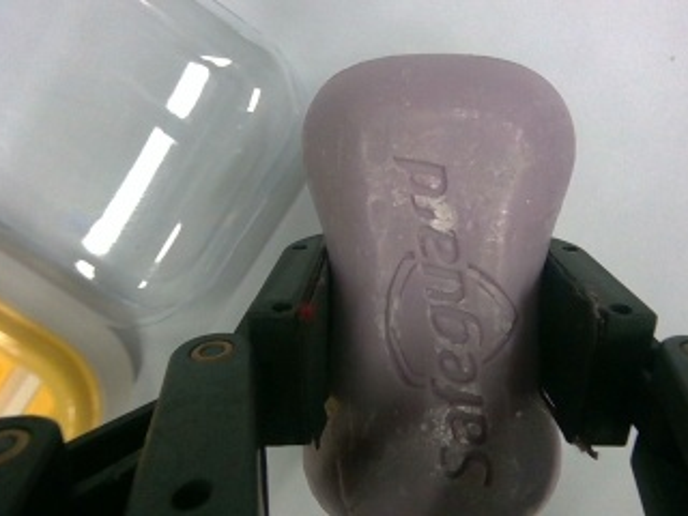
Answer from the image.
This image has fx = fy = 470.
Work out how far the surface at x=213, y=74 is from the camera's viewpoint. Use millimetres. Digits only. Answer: 147
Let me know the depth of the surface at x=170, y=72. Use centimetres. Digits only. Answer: 14.8
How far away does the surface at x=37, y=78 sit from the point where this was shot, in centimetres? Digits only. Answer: 15.0
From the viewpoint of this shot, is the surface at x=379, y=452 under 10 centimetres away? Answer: Yes
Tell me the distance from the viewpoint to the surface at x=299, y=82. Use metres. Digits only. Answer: 0.146
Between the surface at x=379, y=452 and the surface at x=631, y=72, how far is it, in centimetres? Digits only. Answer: 14.1
